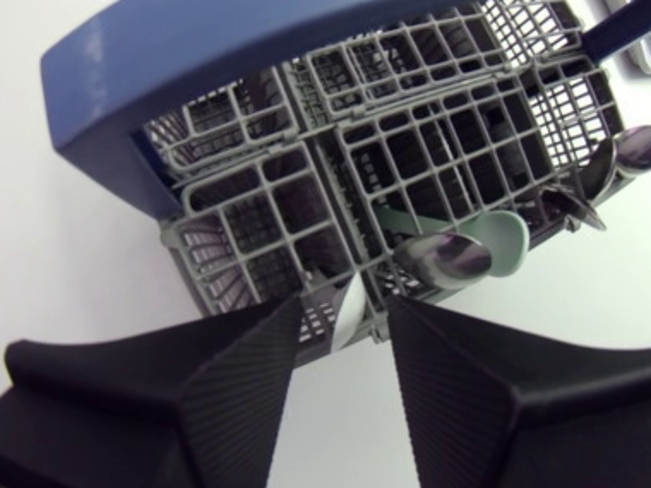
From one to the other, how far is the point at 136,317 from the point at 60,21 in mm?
243

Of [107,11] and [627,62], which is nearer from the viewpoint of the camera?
[107,11]

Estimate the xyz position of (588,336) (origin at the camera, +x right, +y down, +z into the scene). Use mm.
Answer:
(237, 91, 290)

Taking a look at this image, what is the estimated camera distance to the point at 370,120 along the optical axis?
0.133 m

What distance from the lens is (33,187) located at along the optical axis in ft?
0.736

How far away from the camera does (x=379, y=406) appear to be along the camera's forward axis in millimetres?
262

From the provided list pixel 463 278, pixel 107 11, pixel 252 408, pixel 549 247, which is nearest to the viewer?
pixel 107 11

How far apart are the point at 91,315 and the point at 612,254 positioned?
0.436 metres

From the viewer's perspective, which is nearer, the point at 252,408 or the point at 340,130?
the point at 252,408

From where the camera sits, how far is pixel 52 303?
22.8cm

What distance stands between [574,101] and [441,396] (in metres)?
0.159

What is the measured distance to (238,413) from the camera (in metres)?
0.066

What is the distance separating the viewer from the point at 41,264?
8.93 inches

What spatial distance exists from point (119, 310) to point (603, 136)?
31.7 centimetres

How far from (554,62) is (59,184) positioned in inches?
12.36

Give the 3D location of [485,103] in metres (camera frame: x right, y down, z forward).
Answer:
(0.067, -0.057, 0.144)

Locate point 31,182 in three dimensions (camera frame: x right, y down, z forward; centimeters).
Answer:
(-21.8, -3.8, 22.4)

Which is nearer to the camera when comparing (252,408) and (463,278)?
(252,408)

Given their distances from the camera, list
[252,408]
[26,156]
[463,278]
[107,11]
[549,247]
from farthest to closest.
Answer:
[549,247] → [26,156] → [463,278] → [252,408] → [107,11]

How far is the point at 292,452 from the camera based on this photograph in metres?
0.253

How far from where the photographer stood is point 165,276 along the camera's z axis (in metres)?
0.241

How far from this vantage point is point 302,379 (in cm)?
25.4

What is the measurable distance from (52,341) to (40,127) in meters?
0.157
